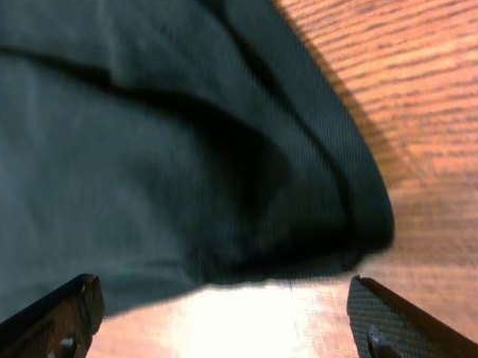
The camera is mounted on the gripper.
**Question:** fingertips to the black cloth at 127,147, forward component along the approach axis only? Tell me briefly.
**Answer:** 56 mm or so.

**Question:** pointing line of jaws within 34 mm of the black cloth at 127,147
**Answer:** no

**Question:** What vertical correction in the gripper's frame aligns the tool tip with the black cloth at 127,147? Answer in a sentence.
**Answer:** Go 21 mm up.

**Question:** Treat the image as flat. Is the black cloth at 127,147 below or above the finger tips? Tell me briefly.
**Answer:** In the image, the black cloth at 127,147 is above the finger tips.

